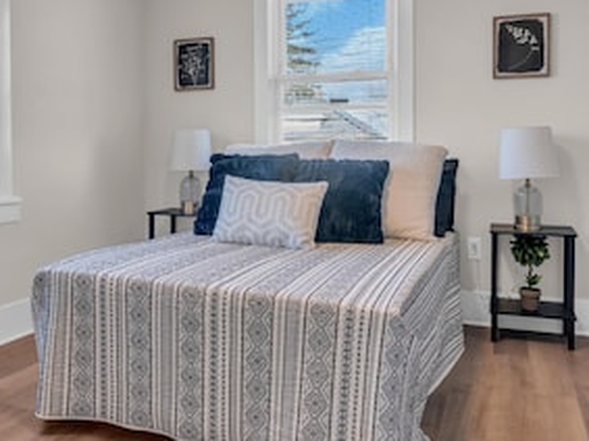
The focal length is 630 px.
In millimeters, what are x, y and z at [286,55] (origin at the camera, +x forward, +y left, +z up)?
(4163, 63, 1115)

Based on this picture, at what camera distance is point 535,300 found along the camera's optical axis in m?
3.60

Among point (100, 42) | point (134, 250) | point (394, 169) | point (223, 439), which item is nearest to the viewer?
point (223, 439)

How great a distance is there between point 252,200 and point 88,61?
5.55 ft

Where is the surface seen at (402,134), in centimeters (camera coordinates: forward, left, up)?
(393, -65, 54)

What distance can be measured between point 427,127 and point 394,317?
2253 mm

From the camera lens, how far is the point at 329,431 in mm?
1954

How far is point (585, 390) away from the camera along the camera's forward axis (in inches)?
114

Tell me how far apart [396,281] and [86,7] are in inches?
109

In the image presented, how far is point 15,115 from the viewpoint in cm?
328

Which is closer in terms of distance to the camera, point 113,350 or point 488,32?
point 113,350

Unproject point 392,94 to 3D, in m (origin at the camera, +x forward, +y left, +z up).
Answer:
(3.97, -0.60, 0.80)

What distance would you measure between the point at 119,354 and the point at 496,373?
1770 millimetres

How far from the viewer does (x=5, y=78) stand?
3.17m

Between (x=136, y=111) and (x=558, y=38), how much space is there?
9.00 ft

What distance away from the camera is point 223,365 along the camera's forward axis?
2.09m

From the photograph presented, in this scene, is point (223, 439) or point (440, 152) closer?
point (223, 439)

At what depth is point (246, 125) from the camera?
4.25 metres

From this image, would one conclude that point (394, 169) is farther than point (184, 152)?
No

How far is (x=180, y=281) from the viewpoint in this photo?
215 cm

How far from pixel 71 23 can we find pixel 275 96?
4.54 ft

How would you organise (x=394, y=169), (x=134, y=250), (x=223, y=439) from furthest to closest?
(x=394, y=169) → (x=134, y=250) → (x=223, y=439)

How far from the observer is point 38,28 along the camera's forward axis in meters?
3.40
